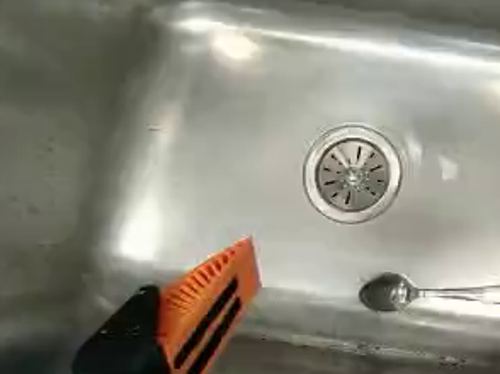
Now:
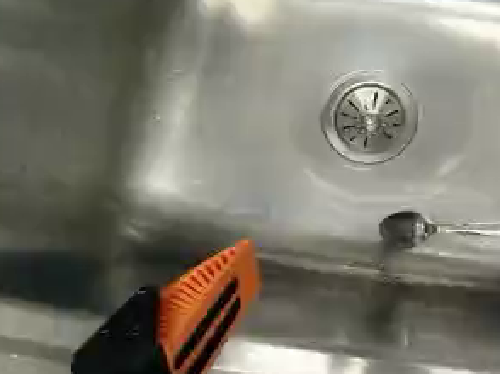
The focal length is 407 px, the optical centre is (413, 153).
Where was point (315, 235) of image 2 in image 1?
[294, 300]
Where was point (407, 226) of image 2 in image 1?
[388, 292]
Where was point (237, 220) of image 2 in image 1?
hidden
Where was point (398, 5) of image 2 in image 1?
[384, 58]
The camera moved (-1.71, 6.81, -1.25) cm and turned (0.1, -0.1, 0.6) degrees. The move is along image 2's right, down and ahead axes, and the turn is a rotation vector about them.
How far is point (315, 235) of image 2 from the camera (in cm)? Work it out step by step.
In image 1: (294, 300)
Lens distortion: small
Without the rotation = (294, 300) rotated by (-0.1, 0.1, -0.6) degrees = (296, 302)
Disparity in y = 302 - 235 = 67 px
Pixels from centre = 302 - 153 = 149 px
Depth = (focal length · move down - pixels from centre · move ahead) / disparity = (407 · 6.81 - 149 · (-1.25)) / 67 = (2771.67 - (-186.25)) / 67 = 2957.92 / 67 = 44.1 cm
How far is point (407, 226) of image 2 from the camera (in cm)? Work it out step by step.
In image 1: (388, 292)
Lens distortion: small
Without the rotation = (388, 292) rotated by (-0.1, 0.1, -0.6) degrees = (390, 293)
Disparity in y = 293 - 226 = 67 px
Pixels from centre = 293 - 153 = 140 px
Depth = (focal length · move down - pixels from centre · move ahead) / disparity = (407 · 6.81 - 140 · (-1.25)) / 67 = (2771.67 - (-175)) / 67 = 2946.67 / 67 = 44.0 cm
